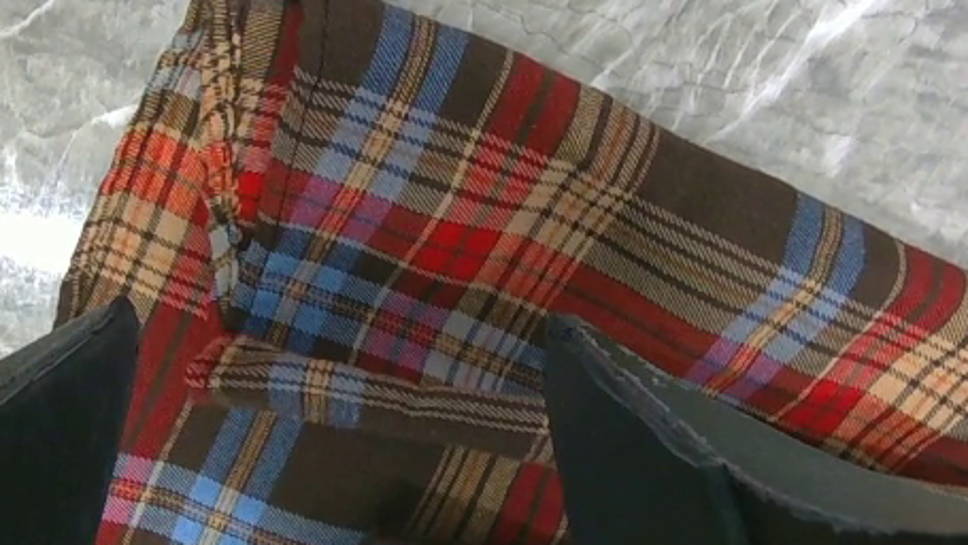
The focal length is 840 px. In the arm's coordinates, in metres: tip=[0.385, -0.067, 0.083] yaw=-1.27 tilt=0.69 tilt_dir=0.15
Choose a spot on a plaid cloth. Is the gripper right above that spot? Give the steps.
Plaid cloth: pixel (354, 203)
Where the gripper would land: (319, 255)
Error right in the picture ≈ 0.008 m
Error up in the picture ≈ 0.014 m
Picture right, in the arm's axes = (cos(yaw), sin(yaw)) = (cos(-1.27), sin(-1.27)) = (0.296, -0.955)
Picture up, in the arm's axes = (-sin(yaw), cos(yaw)) = (0.955, 0.296)
Move = error right · picture right + error up · picture up = 0.008 · (0.296, -0.955) + 0.014 · (0.955, 0.296) = (0.016, -0.003) m
Goal = tip + move = (0.385, -0.067) + (0.016, -0.003) = (0.401, -0.070) m
Distance to move = √(0.016² + (-0.003)²) = 0.016 m
Lined up (within 0.02 m)? 0.016 < 0.02, so yes
